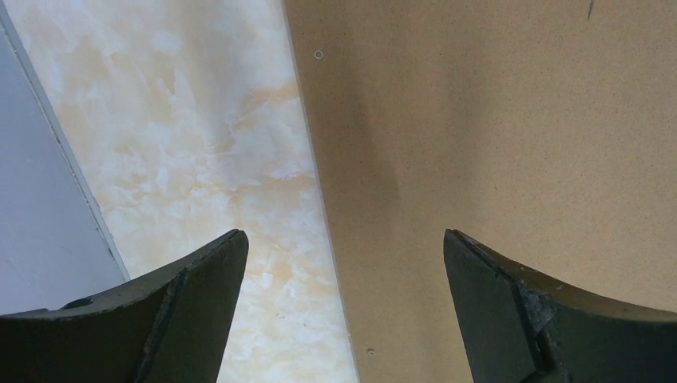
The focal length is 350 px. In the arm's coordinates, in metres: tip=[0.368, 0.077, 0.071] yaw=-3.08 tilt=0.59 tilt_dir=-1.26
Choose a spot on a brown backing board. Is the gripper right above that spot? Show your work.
Brown backing board: pixel (492, 111)
Where the gripper would land: (359, 199)
Offset right in the image ≈ 0.066 m
Offset up in the image ≈ 0.051 m
Image right, in the arm's axes = (cos(yaw), sin(yaw)) = (cos(-3.08), sin(-3.08)) = (-0.998, -0.062)
Image up, in the arm's axes = (-sin(yaw), cos(yaw)) = (0.062, -0.998)
Move = offset right × image right + offset up × image up = 0.066 × (-0.998, -0.062) + 0.051 × (0.062, -0.998) = (-0.063, -0.055) m
New position = tip + move = (0.368, 0.077) + (-0.063, -0.055) = (0.305, 0.022) m
Length of the move = √((-0.063)² + (-0.055)²) = 0.084 m
Lined up (within 0.02 m)? 0.084 ≥ 0.02, so no
